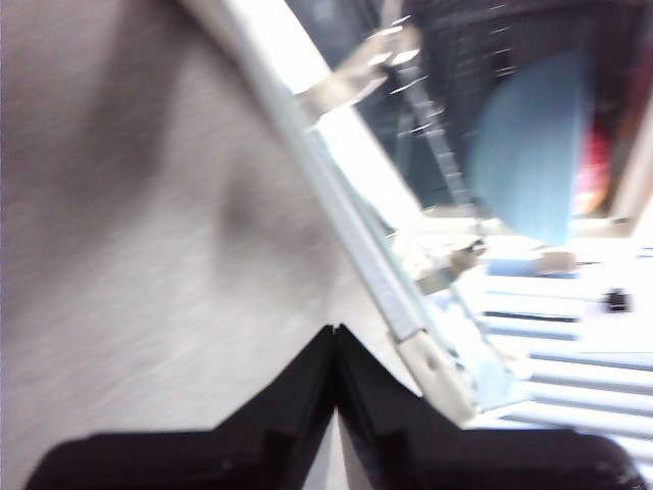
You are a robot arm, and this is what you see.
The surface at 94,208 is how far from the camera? about 16.6 cm
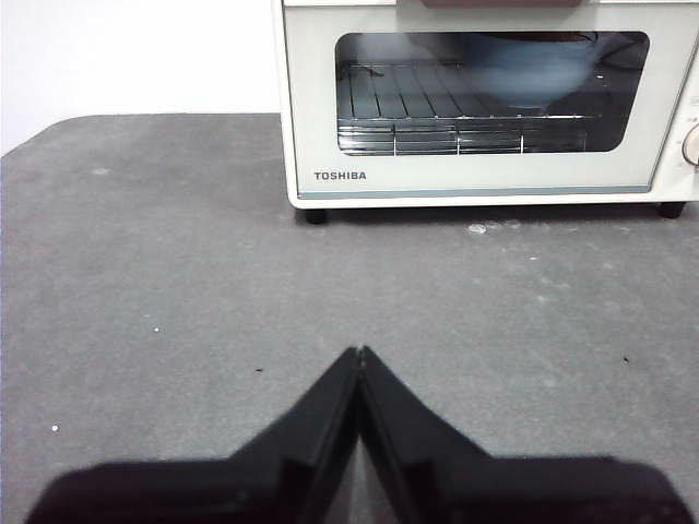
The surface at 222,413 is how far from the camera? about 26.2 cm
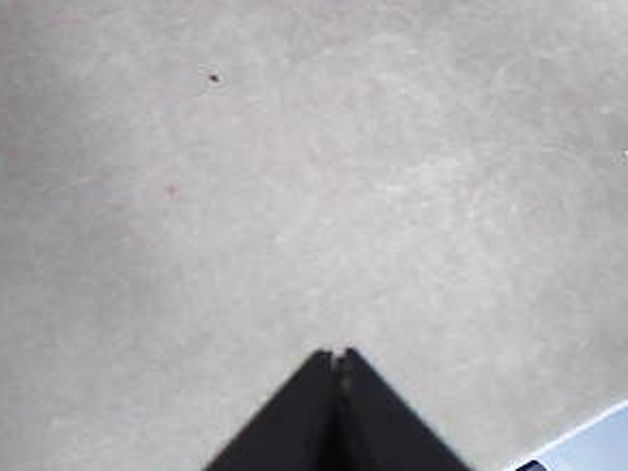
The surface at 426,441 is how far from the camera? about 10.3 cm
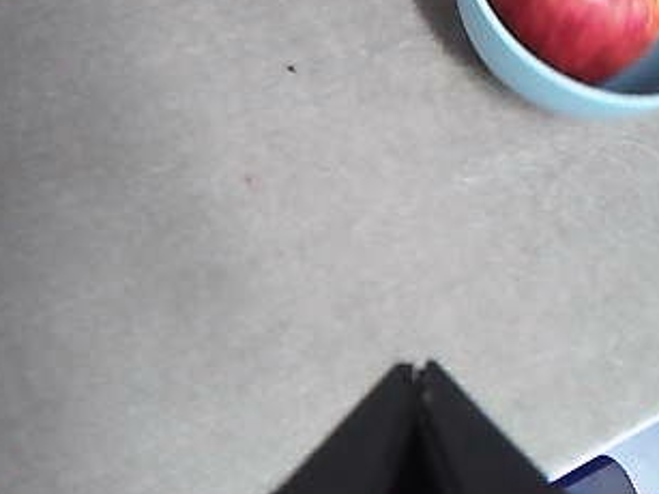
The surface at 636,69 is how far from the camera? about 38.6 cm
